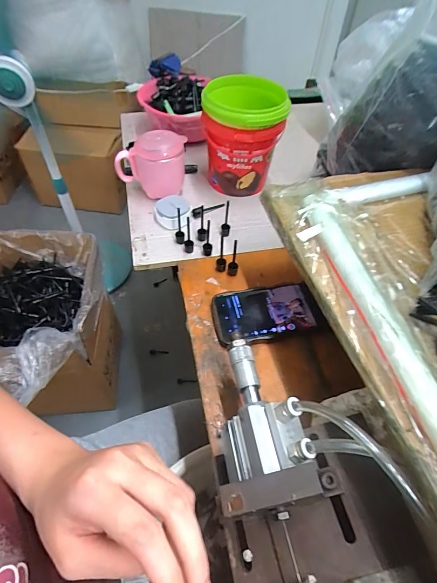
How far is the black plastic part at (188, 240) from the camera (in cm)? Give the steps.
Opposite edges: (188, 216), (188, 254)
True size ≈ 5.5 cm
Size in pixels = 254 - 216 = 38 px
Focal length ≈ 340 px
Depth = focal length × true size / size in pixels = 340 × 5.5 / 38 = 49.2 cm
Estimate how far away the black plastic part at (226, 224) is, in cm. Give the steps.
Opposite edges: (228, 200), (224, 236)
True size ≈ 5.6 cm
Size in pixels = √((228 - 224)² + (236 - 200)²) = 36 px
Depth = focal length × true size / size in pixels = 340 × 5.6 / 36 = 52.9 cm
